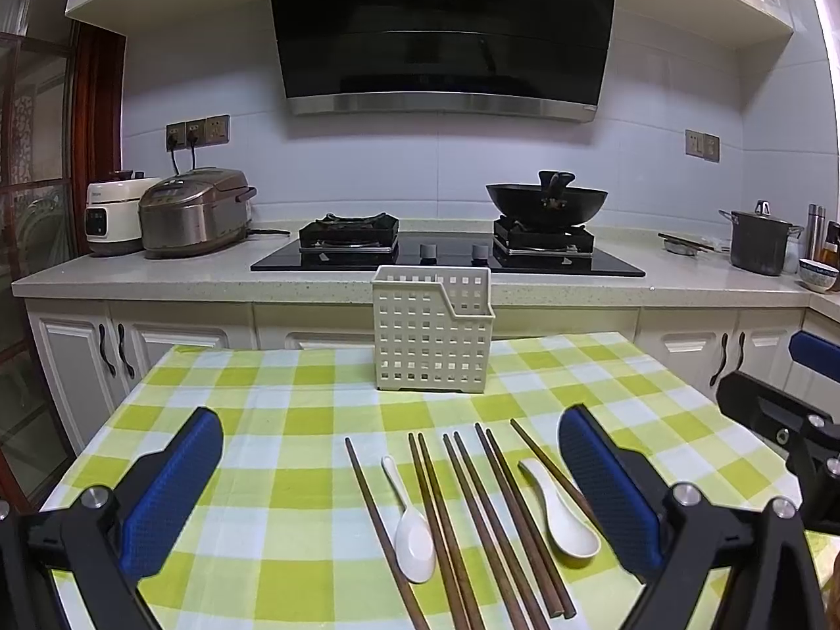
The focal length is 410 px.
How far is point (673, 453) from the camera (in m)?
0.35
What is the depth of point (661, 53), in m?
0.97
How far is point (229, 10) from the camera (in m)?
1.05
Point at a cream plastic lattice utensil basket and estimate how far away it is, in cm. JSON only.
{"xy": [431, 328], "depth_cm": 48.6}
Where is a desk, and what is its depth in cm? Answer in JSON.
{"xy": [275, 555], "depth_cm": 26.2}
